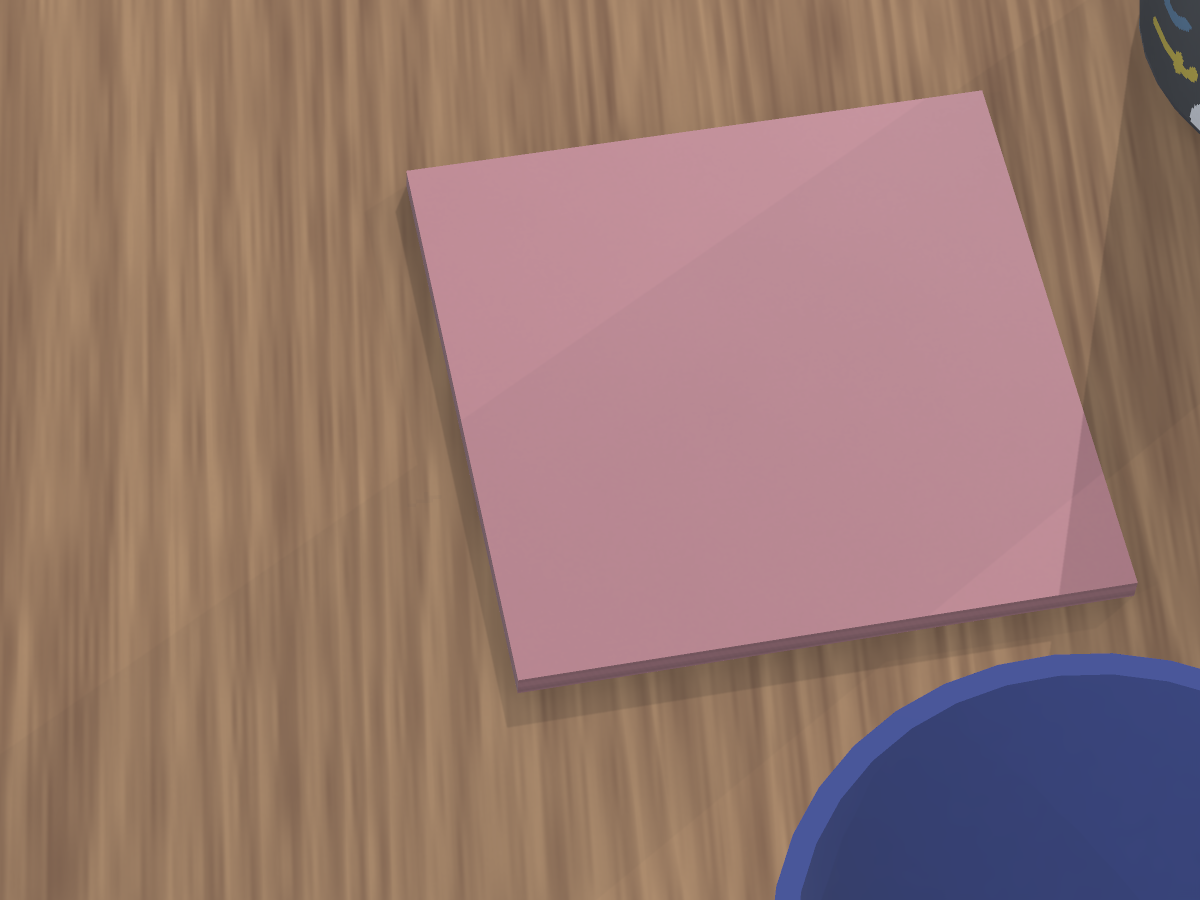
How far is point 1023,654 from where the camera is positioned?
0.620 metres

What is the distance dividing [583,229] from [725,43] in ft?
0.155

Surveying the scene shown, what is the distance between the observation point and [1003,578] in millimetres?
622

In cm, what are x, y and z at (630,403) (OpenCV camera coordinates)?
(0.5, -0.7, 63.7)

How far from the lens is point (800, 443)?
63.4 cm

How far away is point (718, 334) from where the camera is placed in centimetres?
64.5

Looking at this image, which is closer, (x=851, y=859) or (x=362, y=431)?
(x=851, y=859)

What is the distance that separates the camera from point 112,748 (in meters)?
0.606

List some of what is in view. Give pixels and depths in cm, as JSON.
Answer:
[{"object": "tile", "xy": [760, 390], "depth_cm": 63.9}]

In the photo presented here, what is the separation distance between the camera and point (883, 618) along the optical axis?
61.8 centimetres

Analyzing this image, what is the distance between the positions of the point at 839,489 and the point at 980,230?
55mm

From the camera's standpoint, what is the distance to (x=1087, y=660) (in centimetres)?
50.9

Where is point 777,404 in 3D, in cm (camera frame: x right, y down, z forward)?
(2.7, -0.7, 63.8)

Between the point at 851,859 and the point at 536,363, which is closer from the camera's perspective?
the point at 851,859

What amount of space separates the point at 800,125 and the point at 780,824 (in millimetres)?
125

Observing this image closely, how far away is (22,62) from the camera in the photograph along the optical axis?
67.4cm

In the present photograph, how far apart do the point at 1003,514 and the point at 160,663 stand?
5.07 inches
